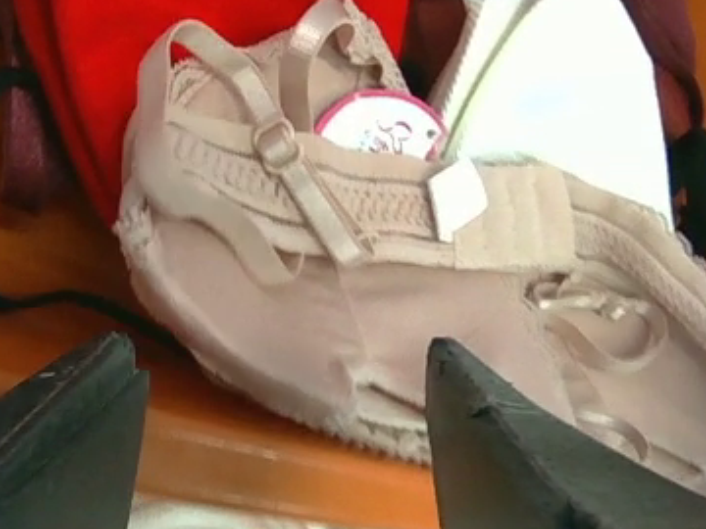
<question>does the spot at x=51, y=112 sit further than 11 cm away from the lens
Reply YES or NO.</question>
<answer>YES</answer>
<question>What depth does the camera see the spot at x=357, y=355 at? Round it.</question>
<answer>20 cm</answer>
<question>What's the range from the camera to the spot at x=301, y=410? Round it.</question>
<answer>18 cm</answer>
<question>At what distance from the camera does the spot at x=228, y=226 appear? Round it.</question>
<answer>19 cm</answer>
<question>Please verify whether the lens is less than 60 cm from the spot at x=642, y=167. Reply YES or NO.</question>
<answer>YES</answer>
